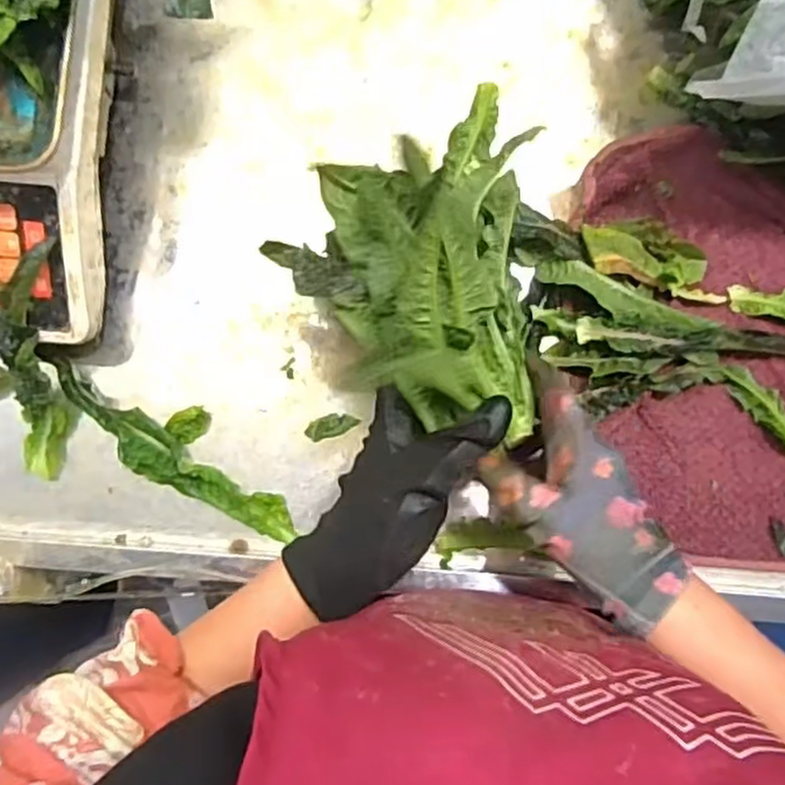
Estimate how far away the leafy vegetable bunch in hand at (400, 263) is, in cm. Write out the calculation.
Endpoints: (478, 85), (478, 405)
True size ≈ 17.9 cm
Size in pixels = 405 - 85 = 320 px
Focal length ≈ 720 px
Distance = focal length · true size / size in pixels = 720 · 17.9 / 320 = 40.3 cm
